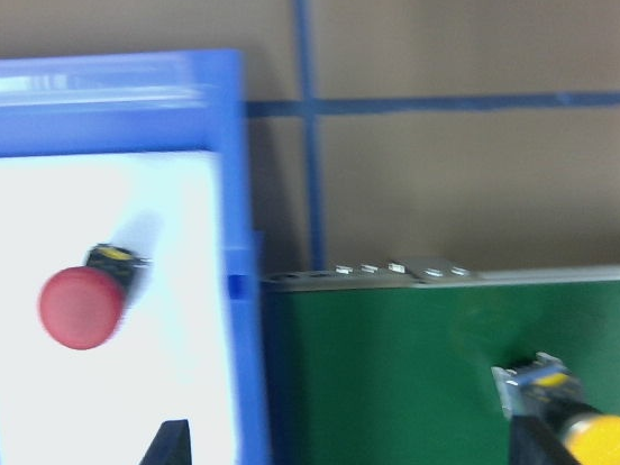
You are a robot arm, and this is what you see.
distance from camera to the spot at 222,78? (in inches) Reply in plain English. It's 10.4 inches away.
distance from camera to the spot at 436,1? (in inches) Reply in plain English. It's 13.0 inches away.
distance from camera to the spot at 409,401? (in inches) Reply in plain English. It's 11.2 inches away.
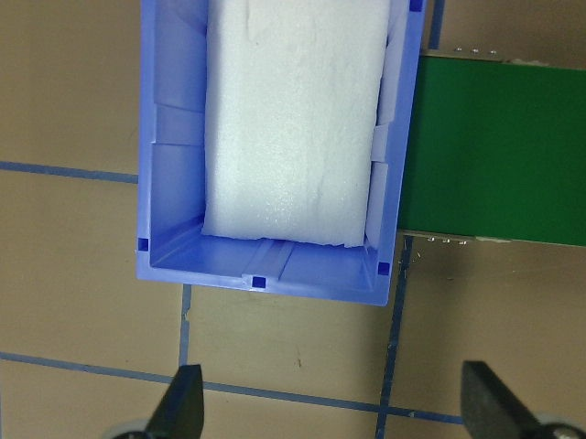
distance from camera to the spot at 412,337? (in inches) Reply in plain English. It's 18.5 inches away.
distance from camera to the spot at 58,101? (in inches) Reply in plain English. It's 18.1 inches away.
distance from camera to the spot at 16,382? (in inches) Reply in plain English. It's 20.7 inches away.
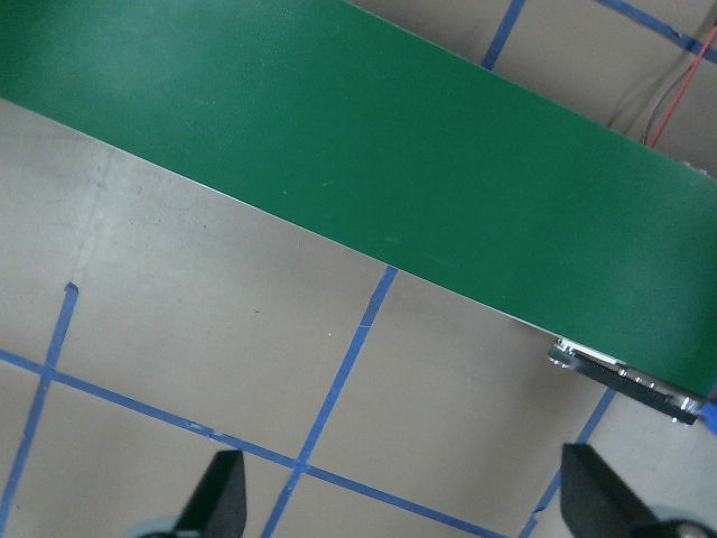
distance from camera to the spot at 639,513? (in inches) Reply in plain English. It's 4.3 inches away.
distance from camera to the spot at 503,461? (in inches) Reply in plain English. It's 19.8 inches away.
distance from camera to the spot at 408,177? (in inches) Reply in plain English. It's 14.4 inches away.
